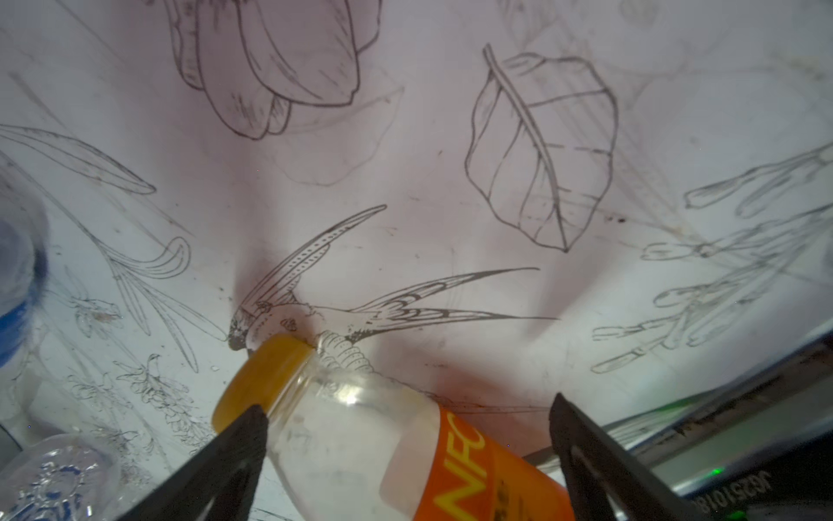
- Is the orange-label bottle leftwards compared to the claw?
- Nope
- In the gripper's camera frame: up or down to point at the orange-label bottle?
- Down
